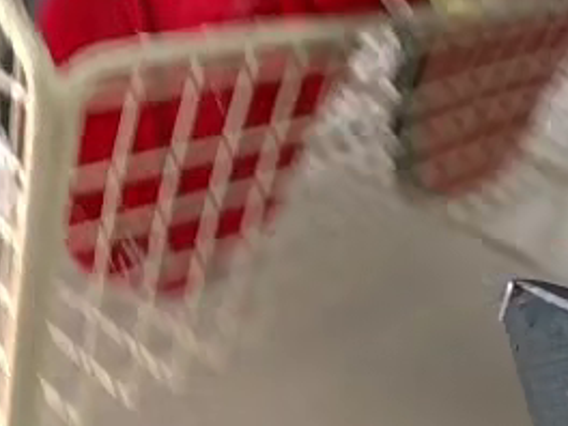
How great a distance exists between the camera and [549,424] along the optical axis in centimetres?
9.8

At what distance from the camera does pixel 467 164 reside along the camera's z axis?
29.5 centimetres

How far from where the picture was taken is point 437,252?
324 mm

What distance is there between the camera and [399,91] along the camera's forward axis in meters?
0.25
